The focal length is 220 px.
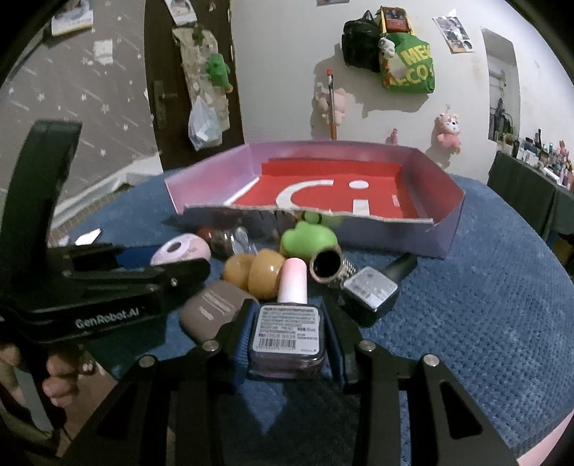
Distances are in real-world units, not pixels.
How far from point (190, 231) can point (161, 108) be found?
0.95 metres

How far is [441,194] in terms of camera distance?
7.47 inches

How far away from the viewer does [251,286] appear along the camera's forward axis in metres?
0.15

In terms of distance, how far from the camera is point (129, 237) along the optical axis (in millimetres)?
272

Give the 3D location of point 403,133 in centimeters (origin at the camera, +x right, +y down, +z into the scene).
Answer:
(72.3, -72.6, 110.2)

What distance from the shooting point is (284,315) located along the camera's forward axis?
100 mm

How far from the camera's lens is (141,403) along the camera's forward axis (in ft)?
0.14

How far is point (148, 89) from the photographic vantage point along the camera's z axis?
2.105ft

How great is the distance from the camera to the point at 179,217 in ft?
0.81

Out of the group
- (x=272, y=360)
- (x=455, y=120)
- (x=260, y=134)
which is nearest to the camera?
(x=272, y=360)

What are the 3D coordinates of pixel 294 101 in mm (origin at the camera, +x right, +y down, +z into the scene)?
(47, -975, 1221)

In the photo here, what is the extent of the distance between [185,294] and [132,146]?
2.759 ft

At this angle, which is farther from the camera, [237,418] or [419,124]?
[419,124]

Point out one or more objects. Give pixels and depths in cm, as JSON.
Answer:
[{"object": "nail-polish bottle", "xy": [289, 323], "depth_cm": 9.7}]

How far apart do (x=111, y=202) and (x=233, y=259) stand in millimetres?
555

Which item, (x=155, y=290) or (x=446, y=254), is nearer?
(x=155, y=290)

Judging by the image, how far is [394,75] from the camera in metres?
0.80

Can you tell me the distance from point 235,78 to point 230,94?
6.59 inches
